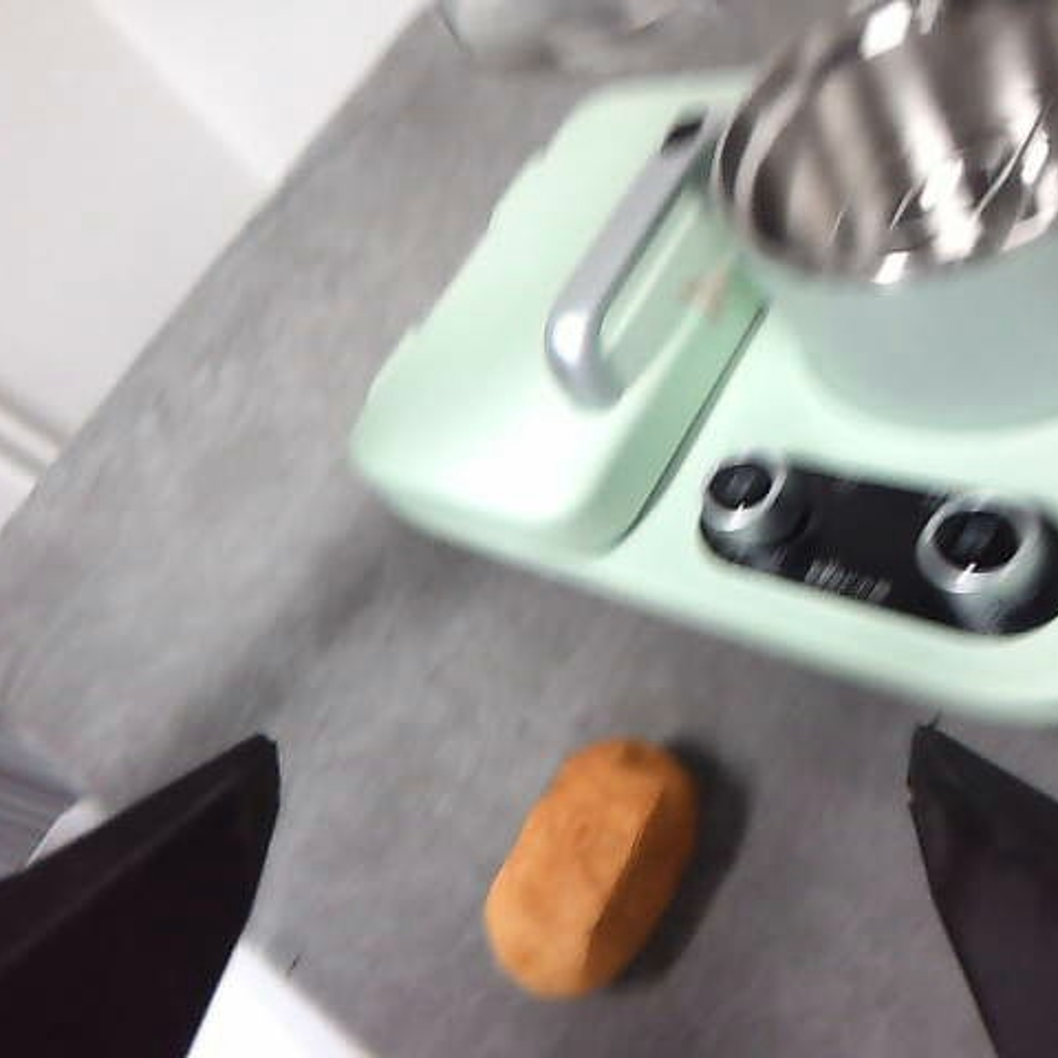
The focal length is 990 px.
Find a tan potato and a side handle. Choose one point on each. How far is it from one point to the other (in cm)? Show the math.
Tan potato: at (587, 880), depth ≈ 33.5 cm
Side handle: at (578, 353), depth ≈ 37.7 cm
Difference in the image plane ≈ 18.5 cm
Depth difference = 37.7 − 33.5 = 4.2 cm
Straight-line distance = √(difference in the image plane² + depth difference²) = √(18.5² + 4.2²) = 19.0 cm
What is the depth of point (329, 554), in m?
0.586
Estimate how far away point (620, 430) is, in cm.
38.3
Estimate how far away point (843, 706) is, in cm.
37.2
